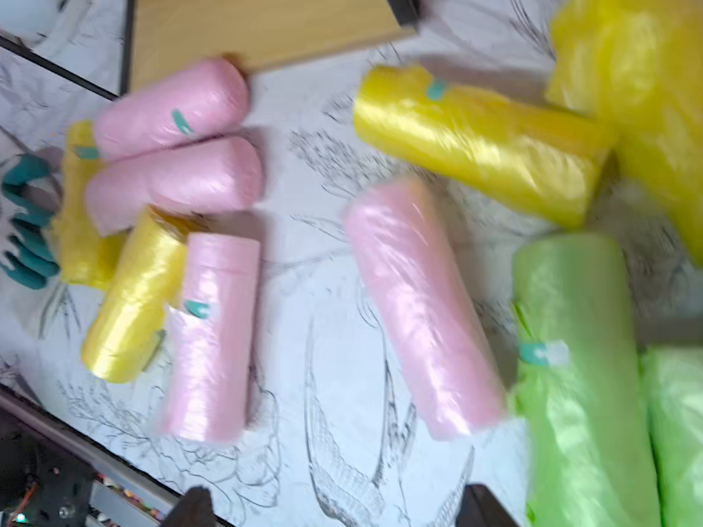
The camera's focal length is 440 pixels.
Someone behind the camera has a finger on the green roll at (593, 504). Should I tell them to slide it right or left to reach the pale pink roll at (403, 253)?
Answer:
left
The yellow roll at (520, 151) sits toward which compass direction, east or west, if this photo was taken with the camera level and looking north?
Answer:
east
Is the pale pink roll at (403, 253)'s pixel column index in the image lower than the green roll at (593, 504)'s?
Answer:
yes
